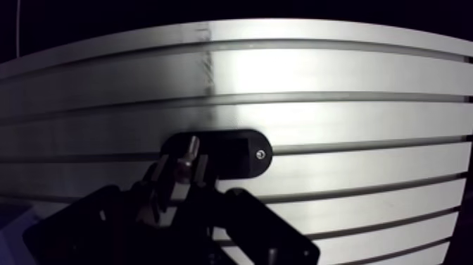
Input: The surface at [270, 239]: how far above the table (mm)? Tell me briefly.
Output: Its height is 159 mm.
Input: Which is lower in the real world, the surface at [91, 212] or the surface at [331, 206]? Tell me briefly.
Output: The surface at [331, 206] is lower.
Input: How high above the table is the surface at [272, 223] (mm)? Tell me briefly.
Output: It's 149 mm up.
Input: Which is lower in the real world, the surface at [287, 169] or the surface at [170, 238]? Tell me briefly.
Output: The surface at [287, 169] is lower.
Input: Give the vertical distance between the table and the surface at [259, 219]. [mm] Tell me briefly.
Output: Its height is 145 mm.
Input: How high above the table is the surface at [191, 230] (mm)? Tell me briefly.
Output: Its height is 159 mm.
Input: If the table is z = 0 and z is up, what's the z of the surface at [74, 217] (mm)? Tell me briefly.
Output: Its height is 153 mm.
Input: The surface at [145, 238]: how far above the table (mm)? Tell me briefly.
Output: Its height is 166 mm.
